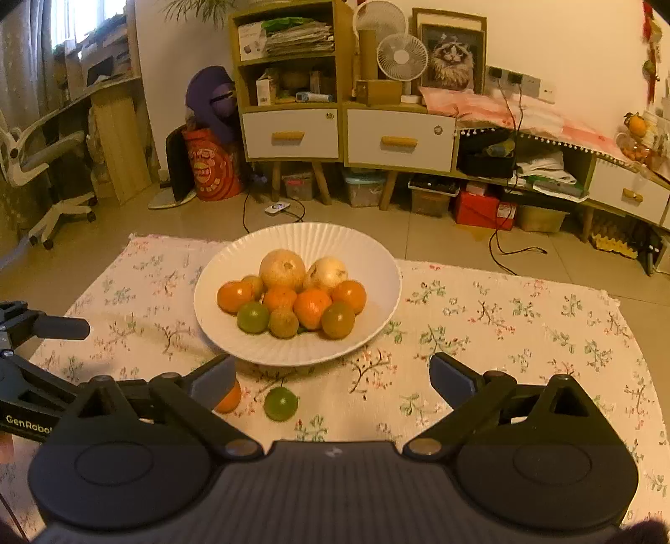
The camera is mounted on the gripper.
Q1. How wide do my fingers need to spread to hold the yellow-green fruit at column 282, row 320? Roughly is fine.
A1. Approx. 0.03m.

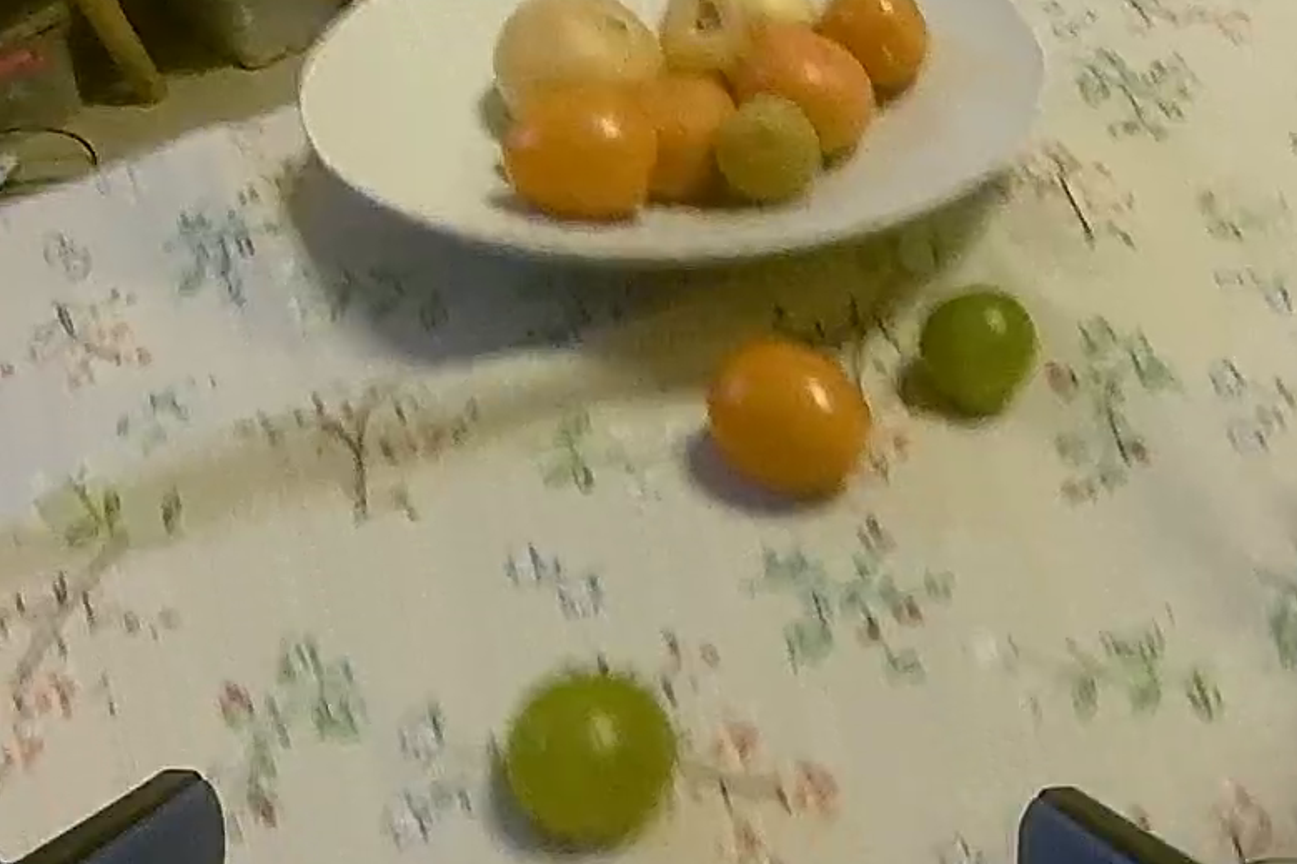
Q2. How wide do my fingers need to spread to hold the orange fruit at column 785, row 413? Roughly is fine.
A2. Approx. 0.03m.

